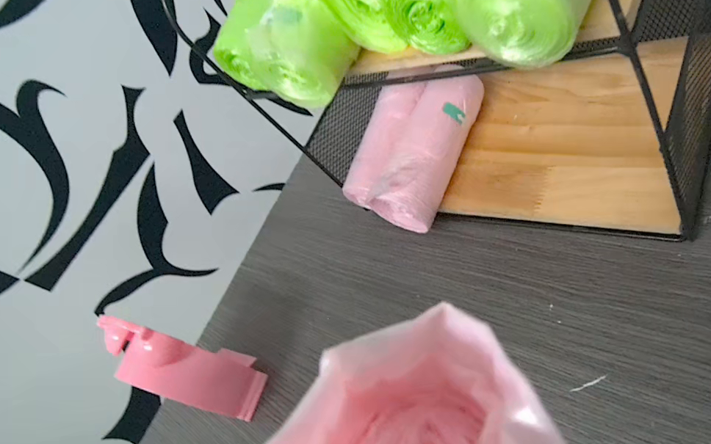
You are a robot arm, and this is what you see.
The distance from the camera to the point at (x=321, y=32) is 27.6 centimeters.
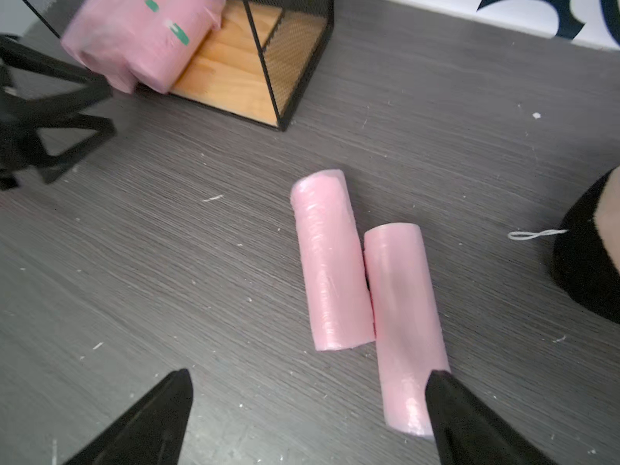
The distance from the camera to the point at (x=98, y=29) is 29.8 centimeters.
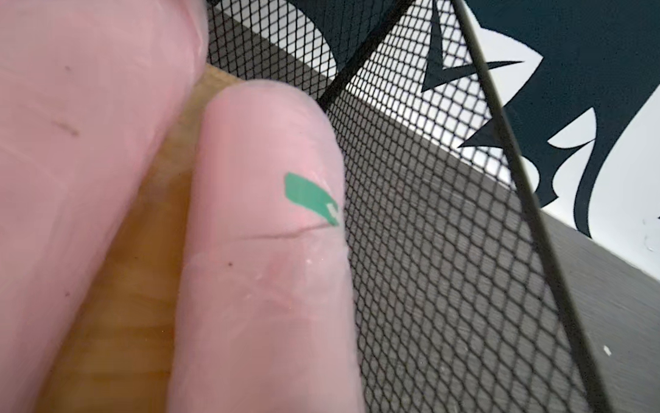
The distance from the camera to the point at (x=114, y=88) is 8.9 centimeters.
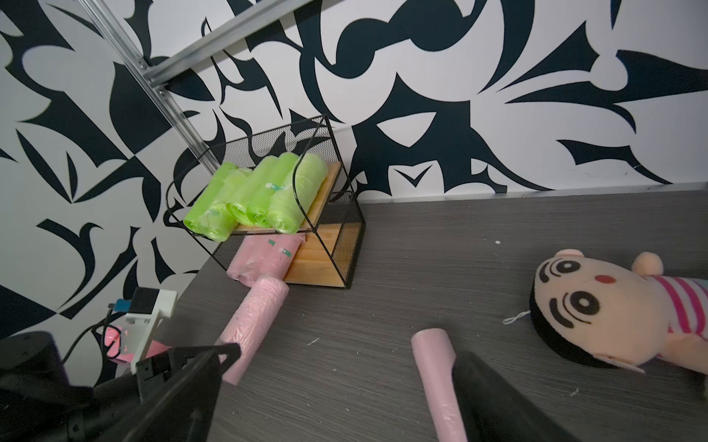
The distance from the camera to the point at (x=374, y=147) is 55.7 centimeters.
